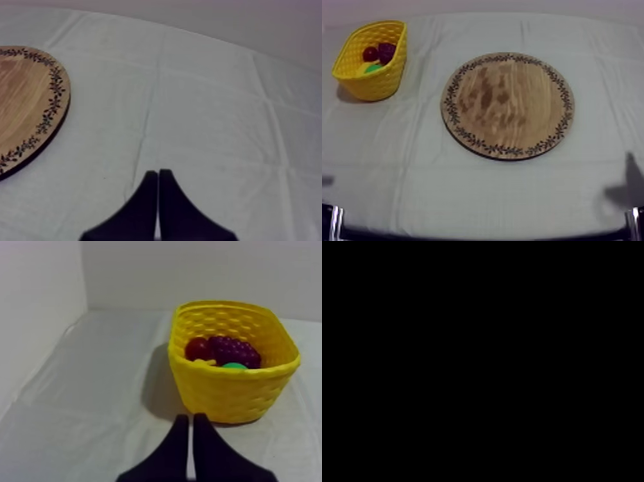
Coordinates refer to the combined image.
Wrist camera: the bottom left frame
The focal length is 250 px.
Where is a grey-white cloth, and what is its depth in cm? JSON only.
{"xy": [85, 401], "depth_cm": 40.0}
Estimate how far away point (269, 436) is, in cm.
33.9
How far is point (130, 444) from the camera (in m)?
0.33
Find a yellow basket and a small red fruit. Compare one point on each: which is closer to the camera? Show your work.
Yellow basket: at (226, 395), depth ≈ 30.9 cm
Small red fruit: at (197, 348), depth ≈ 46.7 cm
Compare the depths: 30.9 < 46.7
Closer to the camera: yellow basket
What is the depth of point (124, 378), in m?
0.45
